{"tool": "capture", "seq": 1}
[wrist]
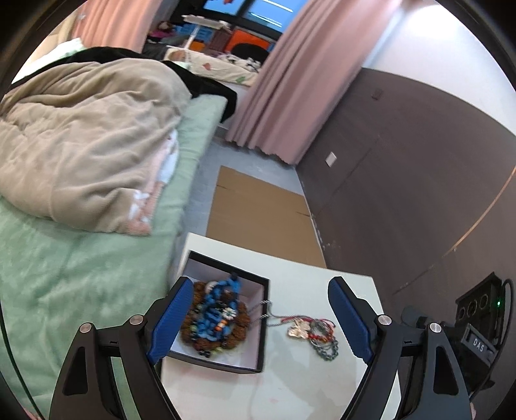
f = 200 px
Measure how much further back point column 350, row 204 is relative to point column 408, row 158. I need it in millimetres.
324 millimetres.
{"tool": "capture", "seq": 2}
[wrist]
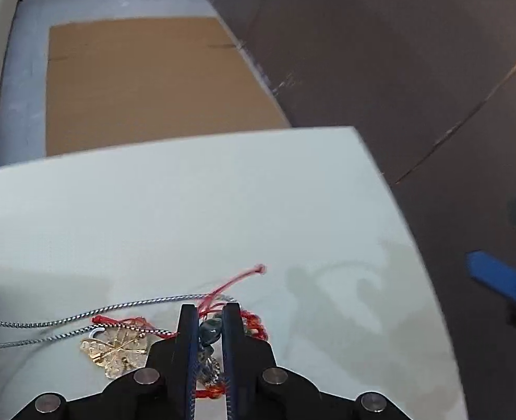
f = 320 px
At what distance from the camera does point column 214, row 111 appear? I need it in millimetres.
886 millimetres.
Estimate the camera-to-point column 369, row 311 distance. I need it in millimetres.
228 millimetres.
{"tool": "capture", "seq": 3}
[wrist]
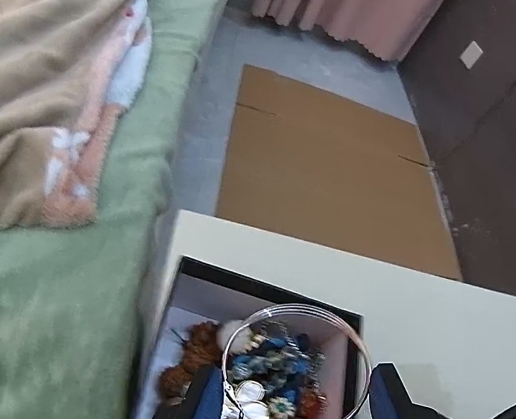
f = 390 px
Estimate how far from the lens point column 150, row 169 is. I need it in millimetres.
313 millimetres.
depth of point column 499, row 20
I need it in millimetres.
1013 millimetres.
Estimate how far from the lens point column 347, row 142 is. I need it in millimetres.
1165 millimetres.
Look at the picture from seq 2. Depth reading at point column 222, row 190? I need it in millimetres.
232 millimetres.
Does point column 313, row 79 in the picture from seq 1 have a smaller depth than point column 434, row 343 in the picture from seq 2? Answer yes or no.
No.
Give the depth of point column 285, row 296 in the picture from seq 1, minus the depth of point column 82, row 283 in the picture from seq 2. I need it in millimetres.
137 millimetres.
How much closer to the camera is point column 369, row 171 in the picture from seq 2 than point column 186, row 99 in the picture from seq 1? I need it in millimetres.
234 millimetres.
